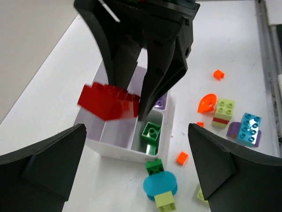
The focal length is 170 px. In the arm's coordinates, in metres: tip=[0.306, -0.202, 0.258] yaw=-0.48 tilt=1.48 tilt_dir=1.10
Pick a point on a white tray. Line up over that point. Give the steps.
White tray: at (110, 148)
Where the gripper would land: (159, 178)
Offset right in the picture ≈ -0.083 m
Offset up in the picture ≈ 0.046 m
Picture right, in the arm's axes = (cos(yaw), sin(yaw)) = (cos(-0.48), sin(-0.48)) = (0.887, -0.462)
Picture up, in the arm's axes = (-sin(yaw), cos(yaw)) = (0.462, 0.887)
Move = offset right × picture right + offset up × picture up = -0.083 × (0.887, -0.462) + 0.046 × (0.462, 0.887) = (-0.052, 0.079) m
New position = tip + move = (0.306, -0.202) + (-0.052, 0.079) = (0.254, -0.123) m
Length of the move = √((-0.052)² + 0.079²) = 0.095 m
Lined up before the move (within 0.02 m)? 0.095 ≥ 0.02, so no
